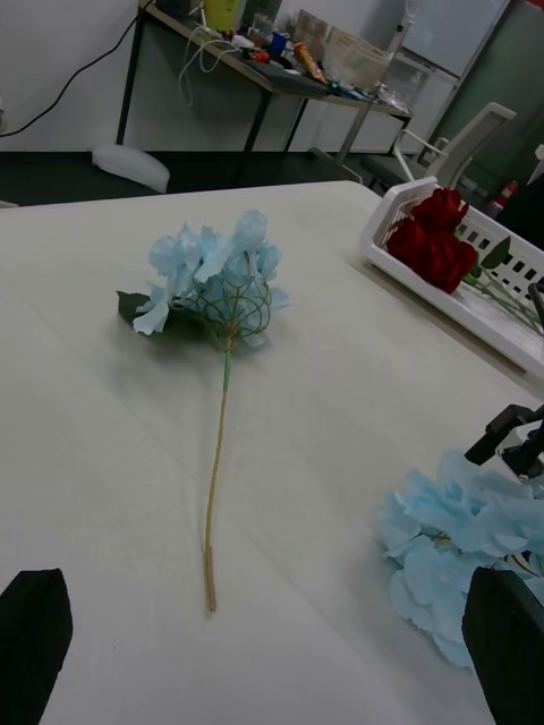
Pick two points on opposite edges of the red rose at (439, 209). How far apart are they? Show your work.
Actual span: about 6.7 cm
Edges: (430, 198), (454, 228)
Span in pixels = sqrt((454 - 430)^2 + (228 - 198)^2) = 38 px
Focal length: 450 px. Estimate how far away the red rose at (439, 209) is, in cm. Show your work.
Distance from the camera = focal length * actual span / span in pixels = 450 * 6.7 / 38 = 79.3 cm
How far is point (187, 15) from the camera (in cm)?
196.1
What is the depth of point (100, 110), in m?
2.09
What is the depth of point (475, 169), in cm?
496.1
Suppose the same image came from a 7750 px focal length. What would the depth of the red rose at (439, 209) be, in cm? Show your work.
Distance from the camera = focal length * actual span / span in pixels = 7750 * 6.7 / 38 = 1366.4 cm
